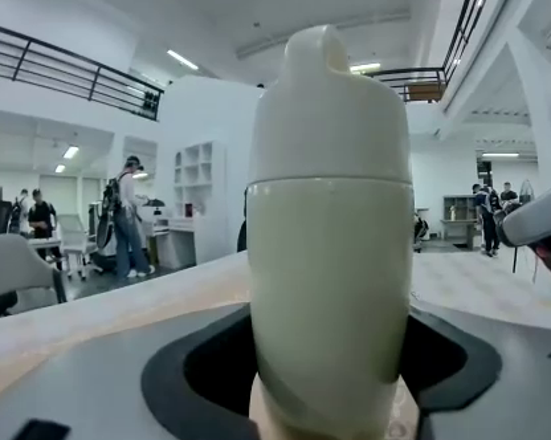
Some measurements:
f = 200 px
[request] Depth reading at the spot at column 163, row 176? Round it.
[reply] 378 cm
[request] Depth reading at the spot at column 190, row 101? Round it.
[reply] 344 cm
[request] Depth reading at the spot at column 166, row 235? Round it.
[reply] 301 cm
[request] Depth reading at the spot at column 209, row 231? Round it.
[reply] 294 cm
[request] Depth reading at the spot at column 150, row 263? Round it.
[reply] 325 cm
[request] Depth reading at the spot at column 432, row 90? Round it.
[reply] 274 cm
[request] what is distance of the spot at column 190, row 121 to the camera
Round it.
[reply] 344 cm
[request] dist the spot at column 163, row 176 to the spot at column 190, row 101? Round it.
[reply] 150 cm
